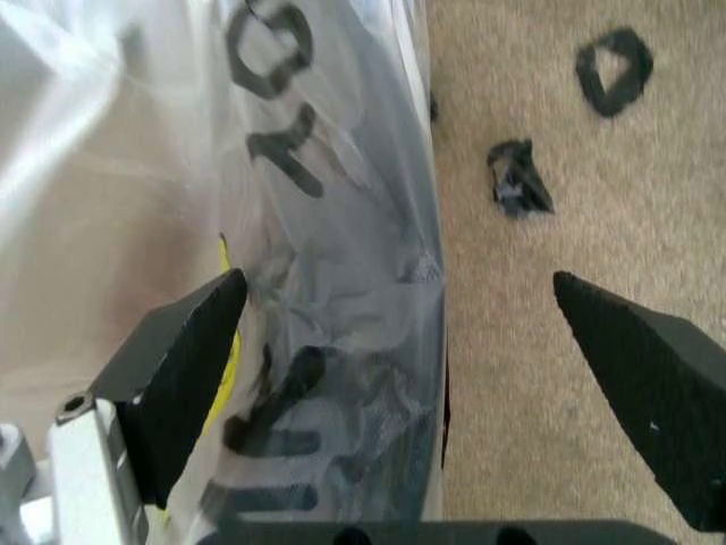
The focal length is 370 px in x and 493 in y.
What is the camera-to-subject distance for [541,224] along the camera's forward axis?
0.342 meters

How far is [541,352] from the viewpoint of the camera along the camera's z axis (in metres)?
0.326

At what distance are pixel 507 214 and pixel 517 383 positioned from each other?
11.8cm

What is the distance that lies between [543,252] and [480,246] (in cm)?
5.7

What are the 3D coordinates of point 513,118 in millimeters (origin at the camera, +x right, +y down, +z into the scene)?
(151, -116, 361)

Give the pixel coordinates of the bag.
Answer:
[328, 283]

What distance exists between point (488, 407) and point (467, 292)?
79 mm

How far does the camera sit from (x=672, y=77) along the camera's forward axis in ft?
1.107

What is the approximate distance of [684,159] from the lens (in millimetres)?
326

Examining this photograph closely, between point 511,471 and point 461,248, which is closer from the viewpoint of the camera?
point 511,471

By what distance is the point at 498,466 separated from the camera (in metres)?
0.315

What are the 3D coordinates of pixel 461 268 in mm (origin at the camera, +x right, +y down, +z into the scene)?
(96, -5, 351)

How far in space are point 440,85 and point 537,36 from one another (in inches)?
3.98

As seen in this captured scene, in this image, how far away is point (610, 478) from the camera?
0.980ft

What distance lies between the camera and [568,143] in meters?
0.348

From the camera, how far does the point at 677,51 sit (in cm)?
33.9
